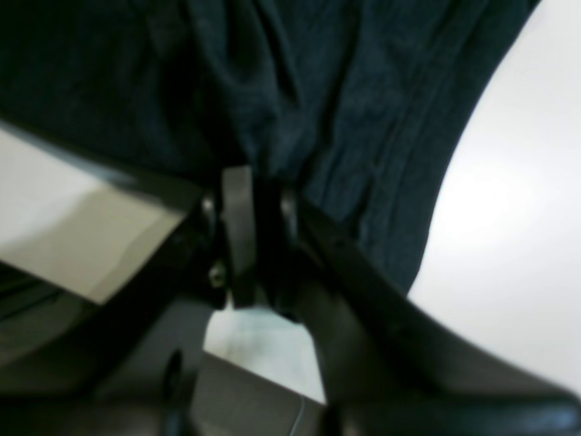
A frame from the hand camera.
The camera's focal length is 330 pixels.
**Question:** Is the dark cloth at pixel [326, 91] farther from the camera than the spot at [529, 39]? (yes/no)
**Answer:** no

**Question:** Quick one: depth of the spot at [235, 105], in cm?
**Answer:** 11.1 cm

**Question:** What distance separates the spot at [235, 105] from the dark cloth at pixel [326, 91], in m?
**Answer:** 0.038 m

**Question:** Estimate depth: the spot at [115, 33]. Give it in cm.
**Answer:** 11.5 cm

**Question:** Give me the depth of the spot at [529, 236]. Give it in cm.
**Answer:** 15.1 cm

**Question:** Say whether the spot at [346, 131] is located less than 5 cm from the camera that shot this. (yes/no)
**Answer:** no

